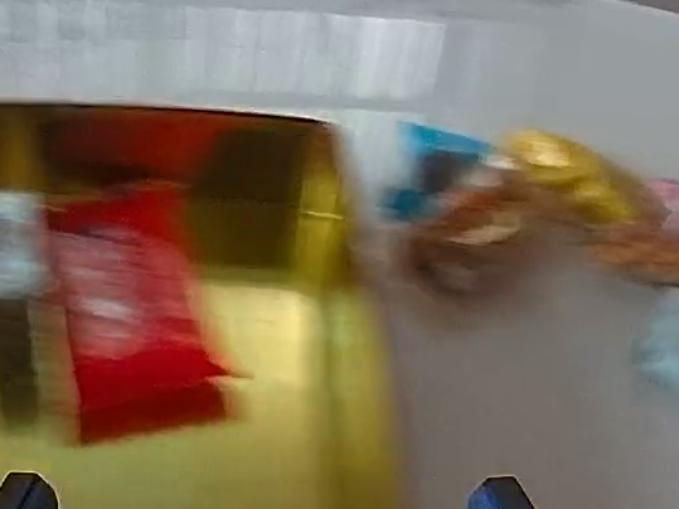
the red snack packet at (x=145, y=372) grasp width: 0.047 metres
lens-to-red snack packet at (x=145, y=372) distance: 0.262 metres
